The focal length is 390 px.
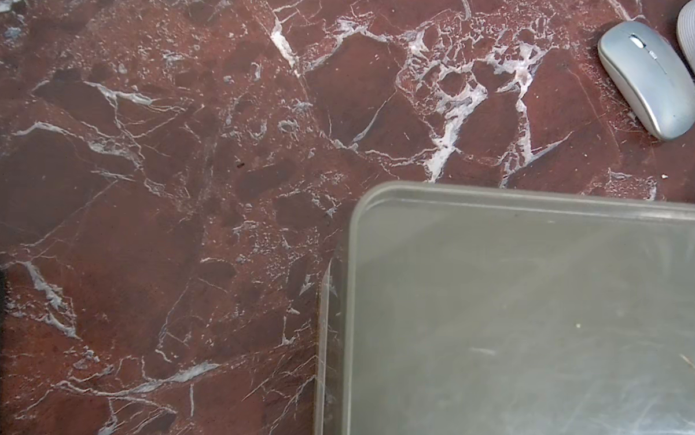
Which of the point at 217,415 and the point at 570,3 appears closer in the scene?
the point at 217,415

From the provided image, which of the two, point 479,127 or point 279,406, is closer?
point 279,406

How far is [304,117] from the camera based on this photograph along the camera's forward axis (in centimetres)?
34.2

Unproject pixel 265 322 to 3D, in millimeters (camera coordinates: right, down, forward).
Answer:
(-65, 78, 300)

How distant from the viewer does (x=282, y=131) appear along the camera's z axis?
0.338m

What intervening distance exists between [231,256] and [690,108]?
426 millimetres

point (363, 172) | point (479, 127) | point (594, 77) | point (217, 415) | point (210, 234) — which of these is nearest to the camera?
point (217, 415)

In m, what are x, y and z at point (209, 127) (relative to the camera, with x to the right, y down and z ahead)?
(-0.115, -0.069, 0.331)

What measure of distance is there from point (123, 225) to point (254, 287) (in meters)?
0.113

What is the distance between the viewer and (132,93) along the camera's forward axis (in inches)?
13.00

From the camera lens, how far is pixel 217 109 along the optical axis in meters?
0.336

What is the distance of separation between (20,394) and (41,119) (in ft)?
0.654

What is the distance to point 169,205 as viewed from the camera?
0.313 metres

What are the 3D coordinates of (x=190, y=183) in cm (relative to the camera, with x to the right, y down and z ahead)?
(-12.8, -2.5, 31.9)

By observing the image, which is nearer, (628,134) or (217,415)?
(217,415)

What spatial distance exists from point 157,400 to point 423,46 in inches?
14.06

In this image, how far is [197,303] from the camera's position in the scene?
0.978 feet

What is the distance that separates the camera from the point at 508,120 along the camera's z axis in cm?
36.5

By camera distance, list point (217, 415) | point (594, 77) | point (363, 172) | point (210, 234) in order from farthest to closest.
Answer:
point (594, 77)
point (363, 172)
point (210, 234)
point (217, 415)

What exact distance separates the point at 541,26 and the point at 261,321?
36.3 centimetres

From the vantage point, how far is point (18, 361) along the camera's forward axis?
0.901ft

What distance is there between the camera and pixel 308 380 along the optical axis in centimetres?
29.4

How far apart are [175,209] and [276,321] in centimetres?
11.7
